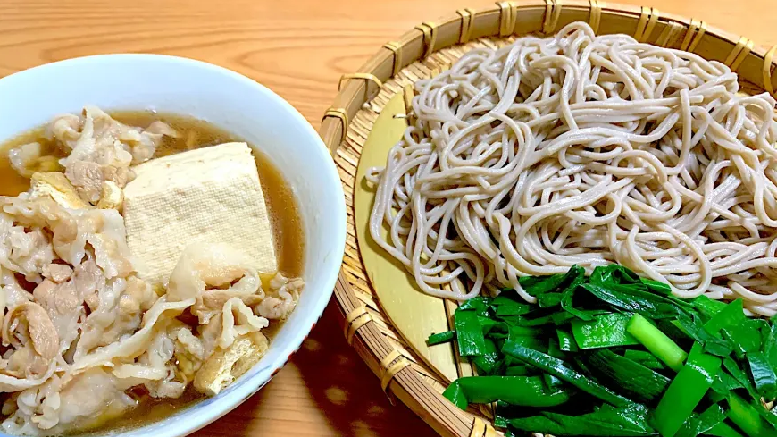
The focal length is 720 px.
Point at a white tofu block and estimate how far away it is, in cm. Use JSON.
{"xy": [196, 209], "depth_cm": 32.3}
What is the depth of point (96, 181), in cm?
33.0
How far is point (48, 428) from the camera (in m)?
0.272
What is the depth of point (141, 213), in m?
0.323
